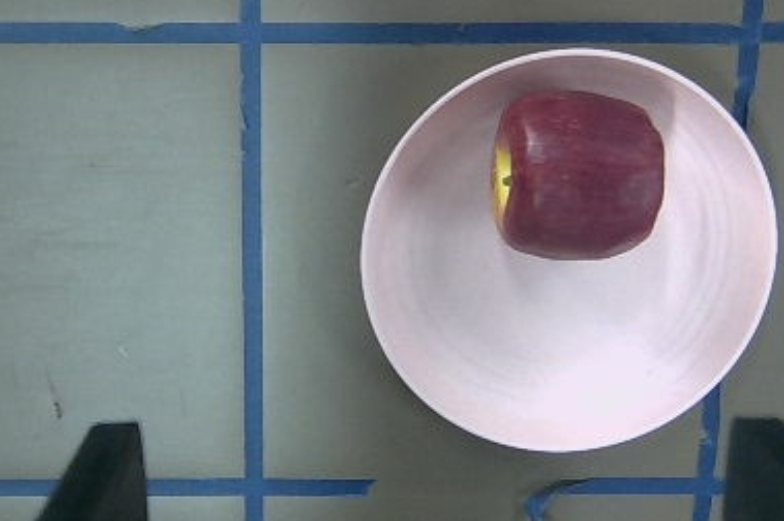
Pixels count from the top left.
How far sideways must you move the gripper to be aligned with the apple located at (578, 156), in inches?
right by 2.8 in
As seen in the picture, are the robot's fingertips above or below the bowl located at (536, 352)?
below
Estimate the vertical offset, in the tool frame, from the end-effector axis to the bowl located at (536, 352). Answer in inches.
down by 3.9 in
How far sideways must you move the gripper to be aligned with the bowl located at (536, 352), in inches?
right by 2.7 in
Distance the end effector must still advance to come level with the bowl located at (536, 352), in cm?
31.8 cm
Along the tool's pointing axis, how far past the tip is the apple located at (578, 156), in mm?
246 mm
